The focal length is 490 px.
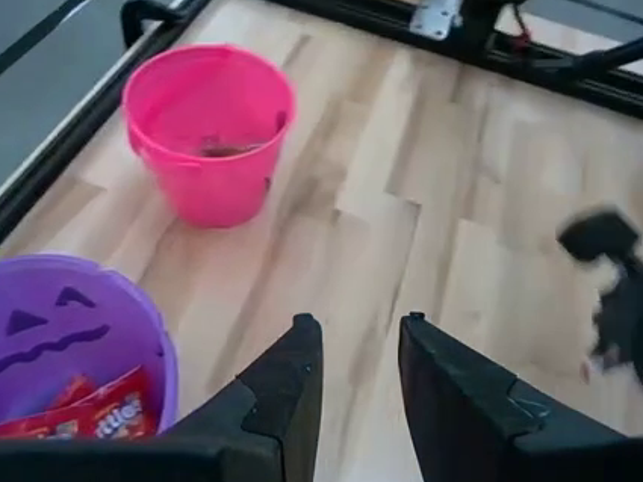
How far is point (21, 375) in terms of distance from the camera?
0.358m

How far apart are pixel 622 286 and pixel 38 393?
0.448m

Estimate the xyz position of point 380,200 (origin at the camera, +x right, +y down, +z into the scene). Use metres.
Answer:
(0.064, -0.044, 0.534)

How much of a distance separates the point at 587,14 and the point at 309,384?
294.9 centimetres

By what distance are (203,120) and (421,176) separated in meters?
0.248

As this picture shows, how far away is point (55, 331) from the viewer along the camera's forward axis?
352 mm

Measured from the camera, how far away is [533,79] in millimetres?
685

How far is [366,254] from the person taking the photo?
0.492 meters

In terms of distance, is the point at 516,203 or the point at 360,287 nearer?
the point at 360,287

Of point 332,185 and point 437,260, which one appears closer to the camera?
point 437,260

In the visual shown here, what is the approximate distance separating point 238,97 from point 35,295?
0.902 feet

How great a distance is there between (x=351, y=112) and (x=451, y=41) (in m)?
0.203

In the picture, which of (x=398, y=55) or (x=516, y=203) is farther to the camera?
(x=398, y=55)

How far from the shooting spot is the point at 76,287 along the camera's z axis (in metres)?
0.316

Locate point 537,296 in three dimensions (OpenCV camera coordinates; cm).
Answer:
(21.7, 5.6, 49.2)

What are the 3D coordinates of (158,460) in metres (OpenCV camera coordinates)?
(-0.012, 0.016, 0.035)

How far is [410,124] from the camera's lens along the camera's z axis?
0.608m

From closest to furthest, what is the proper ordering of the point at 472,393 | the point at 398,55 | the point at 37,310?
the point at 472,393, the point at 37,310, the point at 398,55

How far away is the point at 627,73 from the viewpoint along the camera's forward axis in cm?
70.4

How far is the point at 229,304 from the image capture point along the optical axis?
441mm

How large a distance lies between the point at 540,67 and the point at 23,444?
0.764 metres

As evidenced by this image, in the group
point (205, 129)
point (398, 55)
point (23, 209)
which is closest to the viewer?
point (23, 209)

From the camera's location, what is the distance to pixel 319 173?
21.44 inches
